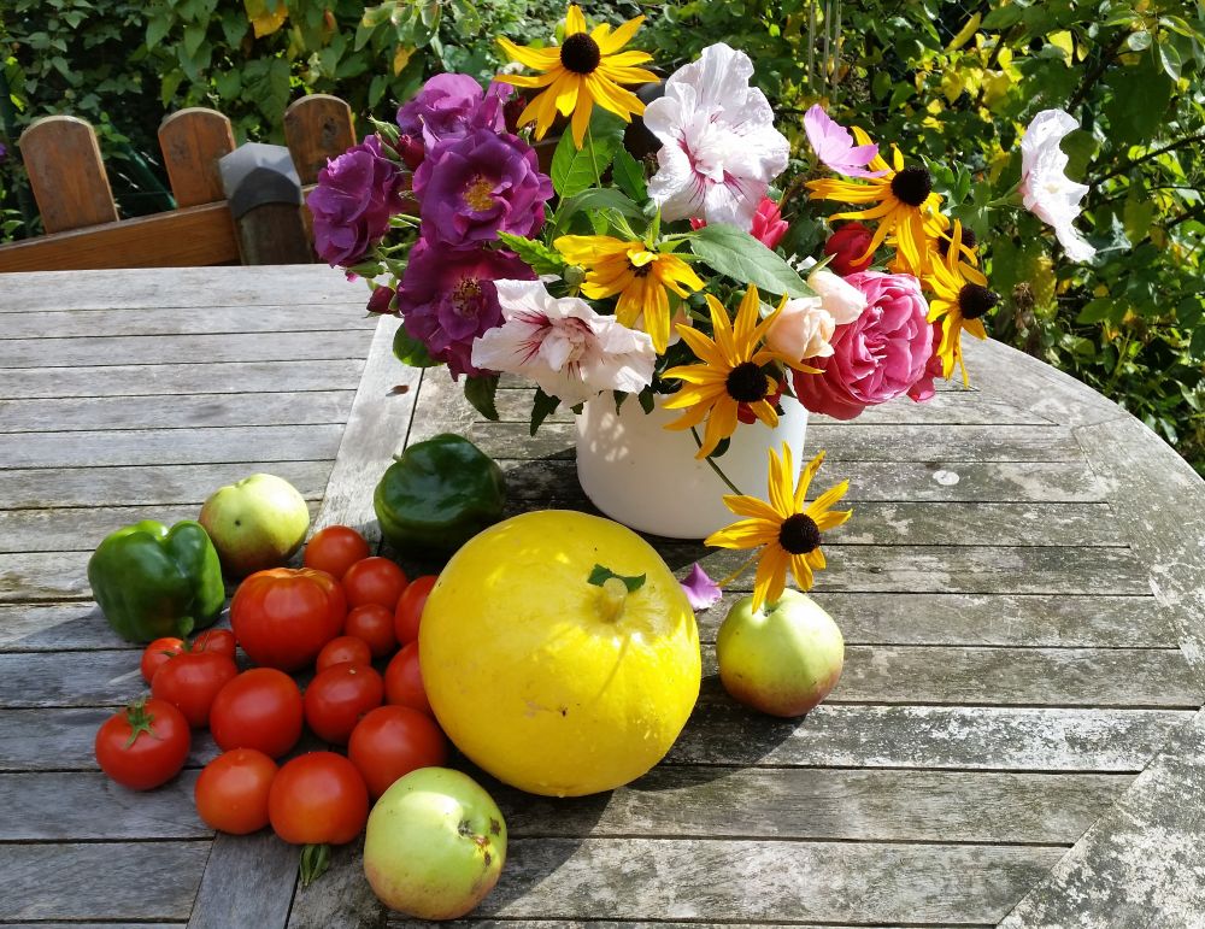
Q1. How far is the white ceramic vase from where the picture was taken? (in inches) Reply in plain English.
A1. The white ceramic vase is at a depth of 41.6 inches.

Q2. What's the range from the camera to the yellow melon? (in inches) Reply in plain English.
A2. The distance between the lens and the yellow melon is 34.2 inches.

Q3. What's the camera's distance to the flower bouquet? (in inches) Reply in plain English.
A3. In this image, the depth of the flower bouquet is roughly 33.8 inches.

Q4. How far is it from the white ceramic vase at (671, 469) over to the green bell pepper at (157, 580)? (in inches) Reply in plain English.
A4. The vector from the white ceramic vase at (671, 469) to the green bell pepper at (157, 580) has a length of 12.7 inches.

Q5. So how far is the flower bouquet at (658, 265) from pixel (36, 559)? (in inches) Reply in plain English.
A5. The segment joining the flower bouquet at (658, 265) and pixel (36, 559) has a length of 19.9 inches.

